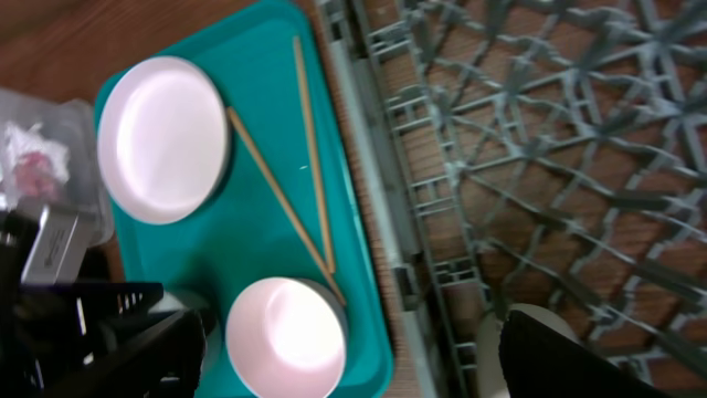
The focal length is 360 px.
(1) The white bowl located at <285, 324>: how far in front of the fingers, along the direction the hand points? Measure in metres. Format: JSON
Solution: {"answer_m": 0.210}
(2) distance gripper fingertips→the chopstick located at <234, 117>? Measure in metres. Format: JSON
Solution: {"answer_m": 0.335}
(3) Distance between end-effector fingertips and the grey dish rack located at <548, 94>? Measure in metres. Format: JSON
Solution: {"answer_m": 0.268}
